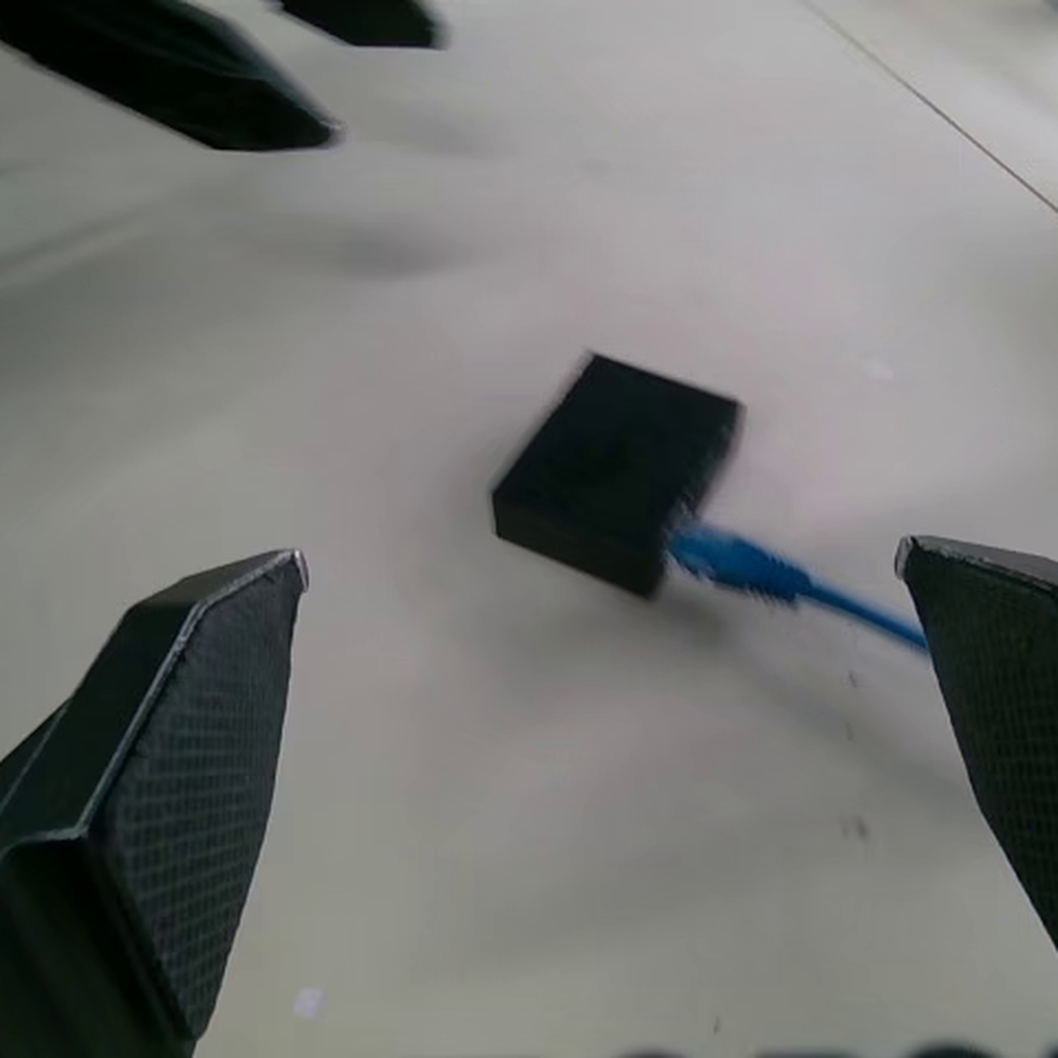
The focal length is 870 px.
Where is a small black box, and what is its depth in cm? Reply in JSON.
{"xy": [620, 463], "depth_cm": 20.3}
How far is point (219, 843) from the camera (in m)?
0.073
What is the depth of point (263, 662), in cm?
8.7
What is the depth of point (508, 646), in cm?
19.2
